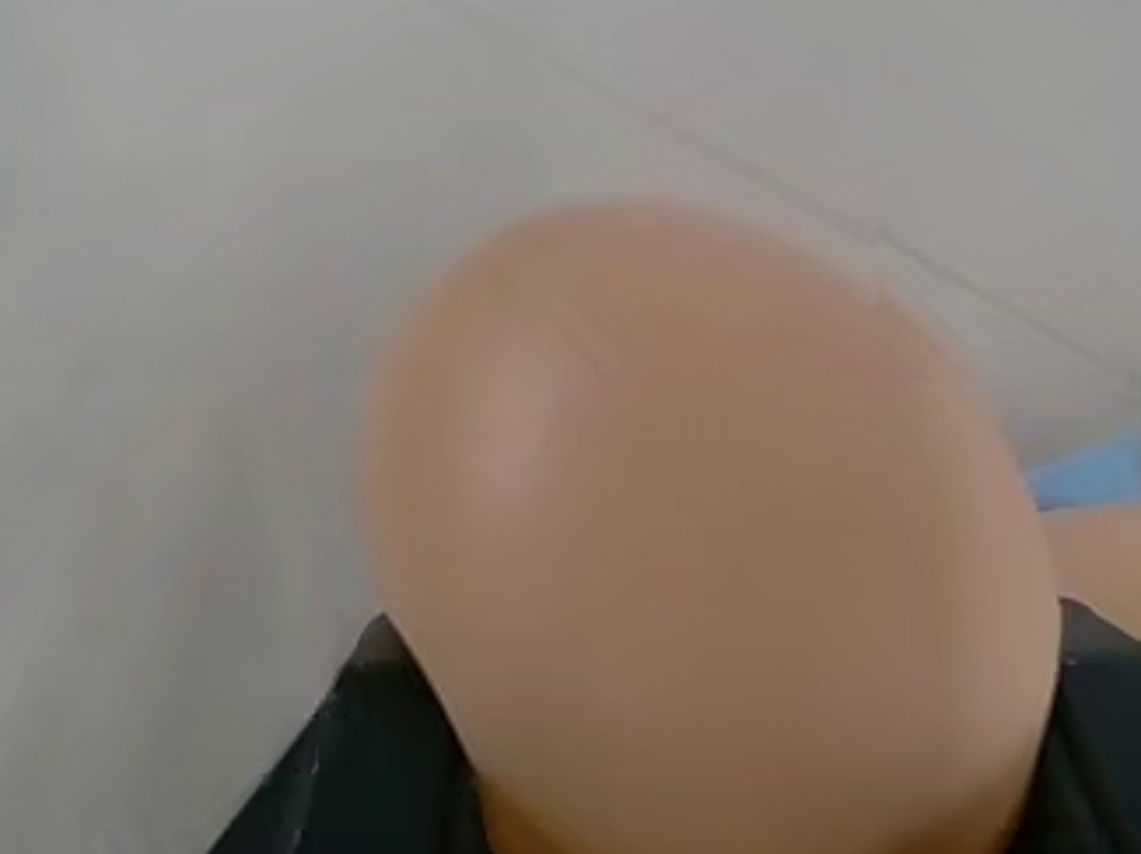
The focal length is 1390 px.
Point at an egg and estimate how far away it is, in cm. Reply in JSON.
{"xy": [712, 565], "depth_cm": 6.8}
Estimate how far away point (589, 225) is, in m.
0.080
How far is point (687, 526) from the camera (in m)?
0.069
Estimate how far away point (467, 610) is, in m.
0.071
